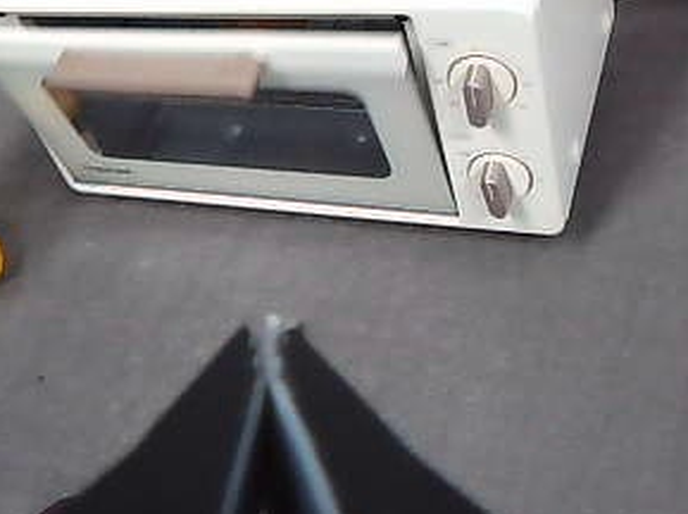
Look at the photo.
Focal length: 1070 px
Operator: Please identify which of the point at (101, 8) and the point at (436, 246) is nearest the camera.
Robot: point at (101, 8)
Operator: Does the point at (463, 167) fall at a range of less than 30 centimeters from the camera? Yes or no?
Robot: no
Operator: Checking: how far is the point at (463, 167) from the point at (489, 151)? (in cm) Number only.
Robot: 2.3
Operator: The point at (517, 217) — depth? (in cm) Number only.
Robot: 65.8
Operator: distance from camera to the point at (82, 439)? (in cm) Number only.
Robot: 67.3
